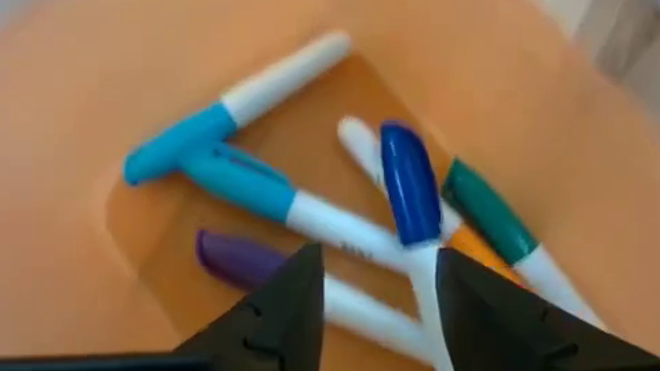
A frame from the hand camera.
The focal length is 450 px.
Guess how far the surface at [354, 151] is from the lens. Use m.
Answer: 0.149
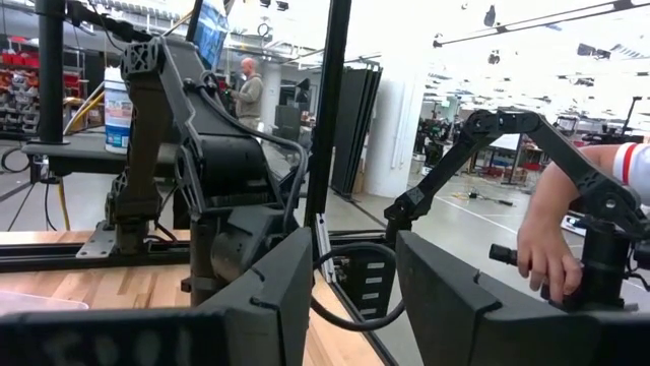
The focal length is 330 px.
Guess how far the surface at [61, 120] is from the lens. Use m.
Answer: 0.854
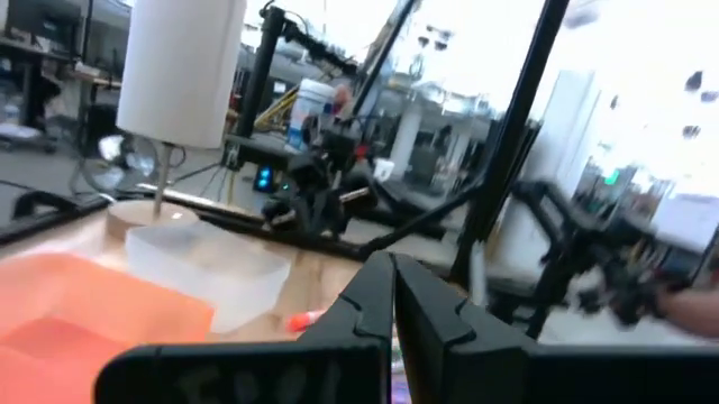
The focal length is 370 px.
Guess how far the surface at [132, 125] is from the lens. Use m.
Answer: 0.529
